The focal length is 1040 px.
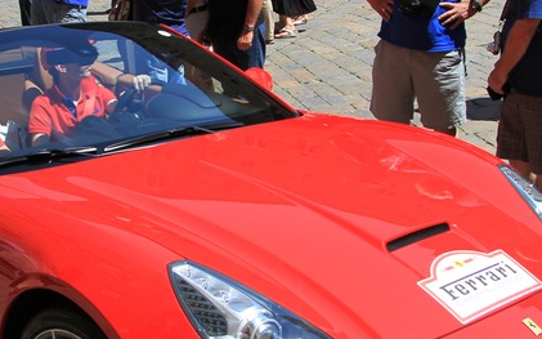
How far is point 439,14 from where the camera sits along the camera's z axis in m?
5.33

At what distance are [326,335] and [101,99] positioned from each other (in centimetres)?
161

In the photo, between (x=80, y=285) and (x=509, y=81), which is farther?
(x=509, y=81)

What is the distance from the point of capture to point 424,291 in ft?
9.32

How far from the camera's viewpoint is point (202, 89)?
408cm

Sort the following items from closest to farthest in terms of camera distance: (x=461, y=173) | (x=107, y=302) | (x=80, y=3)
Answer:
(x=107, y=302) < (x=461, y=173) < (x=80, y=3)

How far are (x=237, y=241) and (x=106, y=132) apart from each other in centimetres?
98

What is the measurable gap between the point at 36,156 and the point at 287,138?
0.90 metres

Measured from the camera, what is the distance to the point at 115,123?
379 cm

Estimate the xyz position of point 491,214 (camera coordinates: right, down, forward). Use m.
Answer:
(0.70, 0.14, 3.32)

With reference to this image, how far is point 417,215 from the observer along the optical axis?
318 cm

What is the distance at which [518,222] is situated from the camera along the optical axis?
3.34 m

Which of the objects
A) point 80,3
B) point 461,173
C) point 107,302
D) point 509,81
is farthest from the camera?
point 80,3

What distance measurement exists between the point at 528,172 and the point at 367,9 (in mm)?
7802

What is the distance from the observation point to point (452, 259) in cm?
301

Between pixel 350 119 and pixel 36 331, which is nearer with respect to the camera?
pixel 36 331

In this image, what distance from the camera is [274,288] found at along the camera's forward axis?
9.13 feet

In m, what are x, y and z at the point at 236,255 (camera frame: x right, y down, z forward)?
(-0.10, 0.24, 2.89)

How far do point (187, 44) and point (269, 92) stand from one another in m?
0.41

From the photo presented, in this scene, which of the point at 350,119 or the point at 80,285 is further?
the point at 350,119

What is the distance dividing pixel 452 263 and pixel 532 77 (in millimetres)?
2109

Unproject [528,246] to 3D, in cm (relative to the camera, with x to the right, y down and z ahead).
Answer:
(79, 24, 321)

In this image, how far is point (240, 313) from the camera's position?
8.85ft
